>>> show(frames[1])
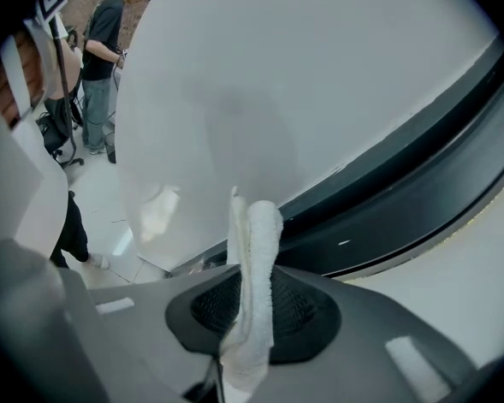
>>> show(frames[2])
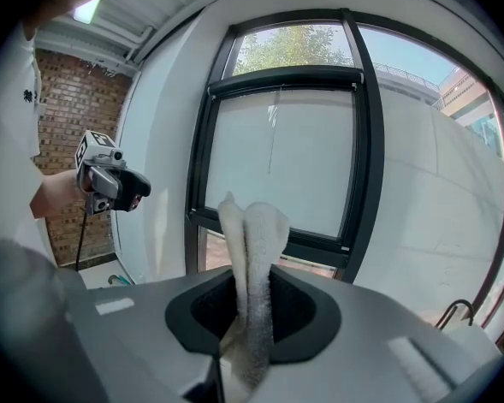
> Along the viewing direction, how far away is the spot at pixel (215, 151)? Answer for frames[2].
~27.2 inches
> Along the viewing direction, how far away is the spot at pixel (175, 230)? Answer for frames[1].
~12.0 inches
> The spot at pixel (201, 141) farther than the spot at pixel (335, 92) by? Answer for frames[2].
~12.9 inches
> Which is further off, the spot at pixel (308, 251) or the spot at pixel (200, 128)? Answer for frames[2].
the spot at pixel (200, 128)
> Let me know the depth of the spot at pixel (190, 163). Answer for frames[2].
~27.6 inches
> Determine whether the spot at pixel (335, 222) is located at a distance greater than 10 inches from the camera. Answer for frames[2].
yep
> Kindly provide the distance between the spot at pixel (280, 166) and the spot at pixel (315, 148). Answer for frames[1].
~1.7 inches
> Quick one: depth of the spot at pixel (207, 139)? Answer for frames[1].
~5.5 inches
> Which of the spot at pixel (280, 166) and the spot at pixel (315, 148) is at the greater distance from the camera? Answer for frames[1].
the spot at pixel (280, 166)
